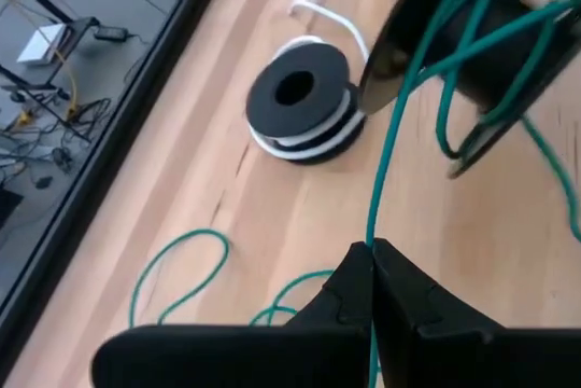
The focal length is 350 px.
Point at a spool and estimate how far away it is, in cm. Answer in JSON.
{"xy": [306, 116], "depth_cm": 19.1}
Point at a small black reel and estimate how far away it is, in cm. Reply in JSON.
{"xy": [506, 55], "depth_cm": 8.5}
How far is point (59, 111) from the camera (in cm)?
202.2
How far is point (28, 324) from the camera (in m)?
0.25
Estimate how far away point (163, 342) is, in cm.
3.4
